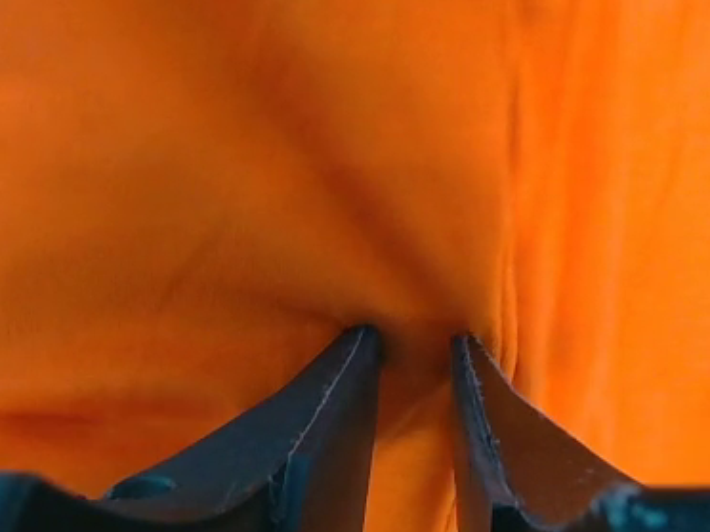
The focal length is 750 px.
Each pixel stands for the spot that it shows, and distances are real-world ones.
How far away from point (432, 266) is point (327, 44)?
0.046m

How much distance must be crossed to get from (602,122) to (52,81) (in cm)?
10.2

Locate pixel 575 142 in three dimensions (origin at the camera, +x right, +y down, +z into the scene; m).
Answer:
(0.046, -0.026, 0.151)

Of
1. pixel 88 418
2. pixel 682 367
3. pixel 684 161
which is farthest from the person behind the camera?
pixel 682 367

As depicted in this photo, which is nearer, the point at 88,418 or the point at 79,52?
the point at 79,52

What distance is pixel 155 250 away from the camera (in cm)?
12.8

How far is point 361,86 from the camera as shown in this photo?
13.0 cm

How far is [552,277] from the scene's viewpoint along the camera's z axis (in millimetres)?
160

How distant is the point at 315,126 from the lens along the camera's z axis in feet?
0.429

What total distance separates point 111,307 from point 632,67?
0.362 feet

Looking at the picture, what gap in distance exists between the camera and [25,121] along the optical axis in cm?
11.7

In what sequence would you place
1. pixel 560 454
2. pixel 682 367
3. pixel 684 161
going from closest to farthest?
1. pixel 560 454
2. pixel 684 161
3. pixel 682 367

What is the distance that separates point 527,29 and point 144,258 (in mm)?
81

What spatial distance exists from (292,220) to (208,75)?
0.028m

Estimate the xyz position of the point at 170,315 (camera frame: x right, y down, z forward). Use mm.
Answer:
(-31, 8, 132)

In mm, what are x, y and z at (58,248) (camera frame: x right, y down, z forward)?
(-46, -3, 124)

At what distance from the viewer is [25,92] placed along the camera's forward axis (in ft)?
0.379

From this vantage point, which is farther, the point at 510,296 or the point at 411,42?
the point at 510,296

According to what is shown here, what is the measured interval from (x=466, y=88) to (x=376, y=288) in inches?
1.61

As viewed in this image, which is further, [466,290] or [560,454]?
[466,290]

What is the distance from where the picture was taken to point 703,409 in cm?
19.4

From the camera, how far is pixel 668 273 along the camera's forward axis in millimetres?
173

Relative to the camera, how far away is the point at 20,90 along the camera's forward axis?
115 mm
